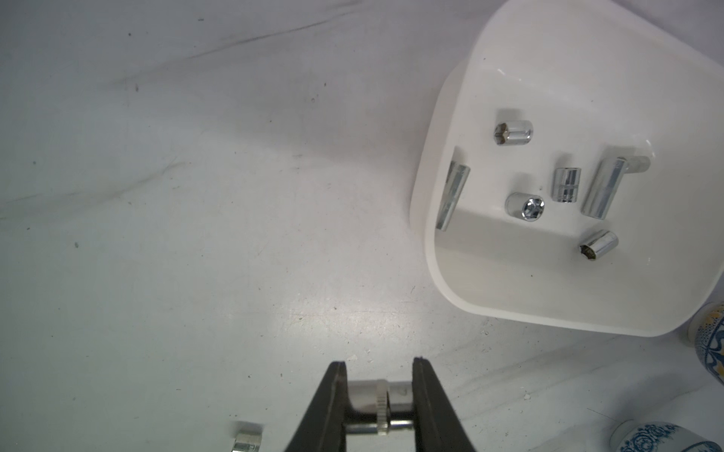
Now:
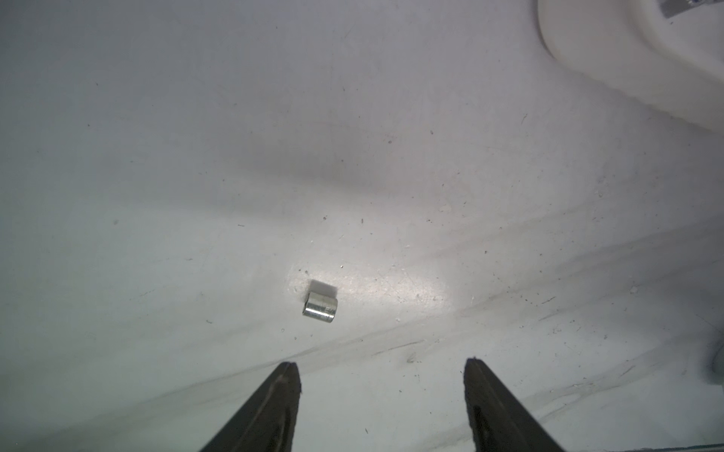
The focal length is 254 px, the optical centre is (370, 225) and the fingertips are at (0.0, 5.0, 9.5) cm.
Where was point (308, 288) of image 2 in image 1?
[239, 428]
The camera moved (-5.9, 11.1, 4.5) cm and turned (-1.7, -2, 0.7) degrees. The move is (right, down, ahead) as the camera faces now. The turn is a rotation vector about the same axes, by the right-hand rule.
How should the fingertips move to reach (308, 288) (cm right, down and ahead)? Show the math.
Match in image 1: (239, 428)
Lens distortion: small, but non-square pixels can throw off triangulation
Estimated depth ≈ 17.4 cm
Right of the camera ≈ -4.2 cm
Down from the camera ≈ 4.1 cm
Offset = (right, down, depth) - fingertips = (-4.2, 4.1, 17.4) - (0.0, 5.0, 9.5) = (-4.2, -0.9, 7.9) cm
Is that point where the fingertips would close? no
